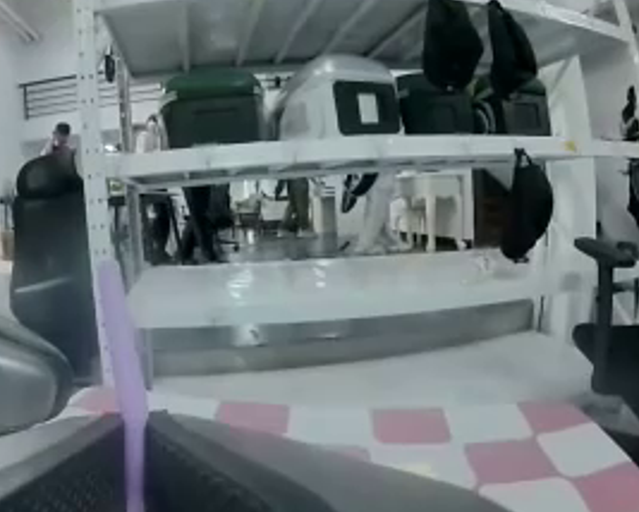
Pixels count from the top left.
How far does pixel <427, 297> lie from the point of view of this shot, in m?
Close to 1.020 m.
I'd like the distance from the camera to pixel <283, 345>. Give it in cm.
Approximately 177.1 cm.
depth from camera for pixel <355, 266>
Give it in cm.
Maybe 137.4 cm.
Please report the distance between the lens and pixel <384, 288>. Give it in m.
Roughly 1.071 m.
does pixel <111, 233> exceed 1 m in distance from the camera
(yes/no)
no
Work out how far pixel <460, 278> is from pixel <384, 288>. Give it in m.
The distance is about 0.278 m.
